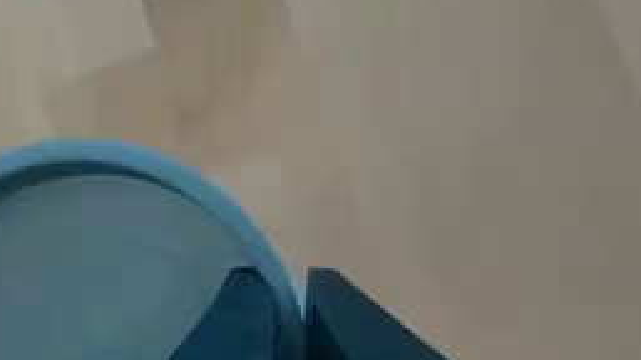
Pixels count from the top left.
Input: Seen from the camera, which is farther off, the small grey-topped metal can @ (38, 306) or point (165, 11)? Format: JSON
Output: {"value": "point (165, 11)"}
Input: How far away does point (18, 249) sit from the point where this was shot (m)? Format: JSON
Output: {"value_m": 0.113}
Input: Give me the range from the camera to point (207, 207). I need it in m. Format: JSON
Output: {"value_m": 0.113}
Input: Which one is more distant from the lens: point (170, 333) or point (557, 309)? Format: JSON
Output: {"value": "point (557, 309)"}
